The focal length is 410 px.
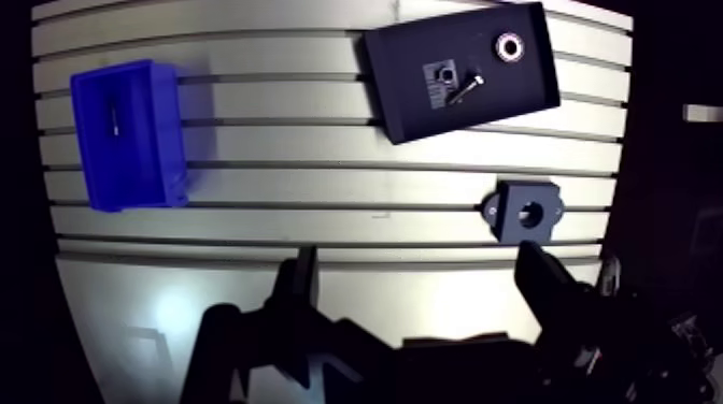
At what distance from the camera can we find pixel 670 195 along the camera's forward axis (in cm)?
150.9

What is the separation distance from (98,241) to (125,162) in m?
0.129

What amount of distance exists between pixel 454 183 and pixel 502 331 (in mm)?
243

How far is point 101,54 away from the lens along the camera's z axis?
1.349 ft

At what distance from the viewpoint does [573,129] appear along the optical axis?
46.4 centimetres

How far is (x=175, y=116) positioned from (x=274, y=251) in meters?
0.203

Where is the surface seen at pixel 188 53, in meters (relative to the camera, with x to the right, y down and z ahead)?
(-0.177, -0.173, 0.420)

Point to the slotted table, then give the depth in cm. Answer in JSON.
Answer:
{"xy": [322, 183], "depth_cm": 47.6}

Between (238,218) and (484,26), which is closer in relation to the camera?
(484,26)

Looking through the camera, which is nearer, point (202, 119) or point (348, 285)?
point (202, 119)

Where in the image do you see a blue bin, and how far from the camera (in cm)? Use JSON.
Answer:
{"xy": [127, 134], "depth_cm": 44.5}

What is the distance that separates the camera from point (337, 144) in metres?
0.462

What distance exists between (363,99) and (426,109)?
7.1cm

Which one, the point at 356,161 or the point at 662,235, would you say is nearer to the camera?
the point at 356,161

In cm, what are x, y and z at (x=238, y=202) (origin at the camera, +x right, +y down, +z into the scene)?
(-12.9, -0.4, 48.6)

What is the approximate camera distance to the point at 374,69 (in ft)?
1.334

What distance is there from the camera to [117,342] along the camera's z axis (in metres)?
0.530

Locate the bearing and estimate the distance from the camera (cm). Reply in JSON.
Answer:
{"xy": [508, 45], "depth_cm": 42.1}

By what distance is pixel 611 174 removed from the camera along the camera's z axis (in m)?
0.496

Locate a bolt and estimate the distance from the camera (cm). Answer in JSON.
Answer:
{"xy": [479, 80], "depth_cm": 42.0}

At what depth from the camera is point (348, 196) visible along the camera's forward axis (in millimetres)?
483

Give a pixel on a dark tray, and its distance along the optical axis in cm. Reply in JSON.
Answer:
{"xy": [403, 66], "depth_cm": 42.9}

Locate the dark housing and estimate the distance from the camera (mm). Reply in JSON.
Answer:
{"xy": [525, 212], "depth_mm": 498}
